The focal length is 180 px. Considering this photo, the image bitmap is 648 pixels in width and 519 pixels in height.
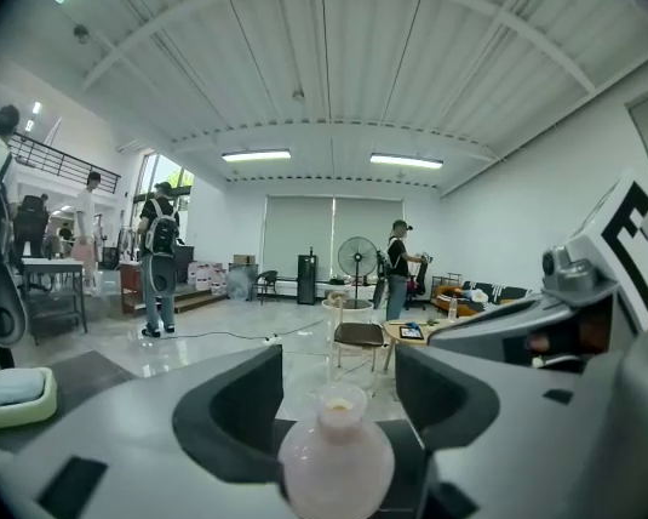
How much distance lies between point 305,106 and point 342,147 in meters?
1.17

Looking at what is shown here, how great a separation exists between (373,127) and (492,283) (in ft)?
11.79

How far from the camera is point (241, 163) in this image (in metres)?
3.87

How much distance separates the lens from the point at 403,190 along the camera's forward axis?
453.3cm

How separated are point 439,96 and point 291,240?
444.7 centimetres

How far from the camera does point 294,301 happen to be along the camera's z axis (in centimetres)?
460.3

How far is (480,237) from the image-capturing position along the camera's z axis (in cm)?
309.9

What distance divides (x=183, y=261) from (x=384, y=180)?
5.56m

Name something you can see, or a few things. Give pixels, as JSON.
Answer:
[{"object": "bottle", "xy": [337, 465]}]

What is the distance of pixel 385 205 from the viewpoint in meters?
4.75

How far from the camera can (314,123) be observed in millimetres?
2493

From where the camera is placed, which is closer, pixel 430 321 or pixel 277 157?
pixel 430 321

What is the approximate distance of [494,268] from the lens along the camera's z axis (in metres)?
2.67

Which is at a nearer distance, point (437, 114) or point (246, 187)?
point (437, 114)

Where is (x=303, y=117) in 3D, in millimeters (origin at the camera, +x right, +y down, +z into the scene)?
(-357, -2159, 2363)

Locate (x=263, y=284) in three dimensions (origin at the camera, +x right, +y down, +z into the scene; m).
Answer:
(-1.590, 0.652, 4.723)

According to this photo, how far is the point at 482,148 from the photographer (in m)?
2.24

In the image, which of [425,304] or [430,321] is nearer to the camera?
[430,321]
